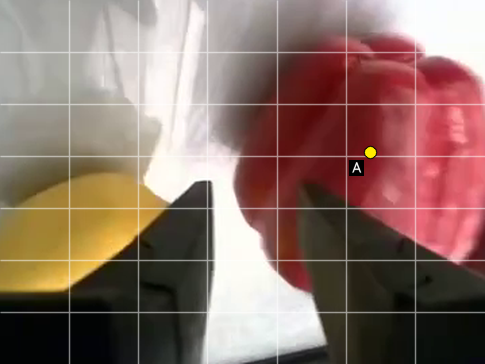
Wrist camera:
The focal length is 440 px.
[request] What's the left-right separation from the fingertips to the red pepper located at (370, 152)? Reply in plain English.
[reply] Best guess: 3.5 cm to the right.
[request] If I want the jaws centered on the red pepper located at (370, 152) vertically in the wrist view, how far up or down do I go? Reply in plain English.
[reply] It's 0.6 cm up.
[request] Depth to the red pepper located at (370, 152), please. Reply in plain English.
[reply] Maybe 12.3 cm.
